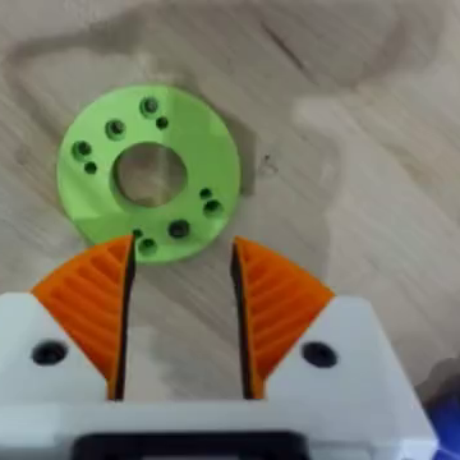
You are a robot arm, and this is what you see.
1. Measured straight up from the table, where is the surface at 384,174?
0.0 inches
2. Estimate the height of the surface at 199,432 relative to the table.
6.7 inches
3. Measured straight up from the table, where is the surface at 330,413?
6.4 inches
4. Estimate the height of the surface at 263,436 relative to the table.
6.7 inches
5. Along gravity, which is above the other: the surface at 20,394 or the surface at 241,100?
The surface at 20,394
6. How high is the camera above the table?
9.3 inches
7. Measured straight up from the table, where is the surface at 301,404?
6.3 inches
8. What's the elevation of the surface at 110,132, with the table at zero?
0.6 inches
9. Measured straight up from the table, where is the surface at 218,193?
0.7 inches
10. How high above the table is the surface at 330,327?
5.1 inches
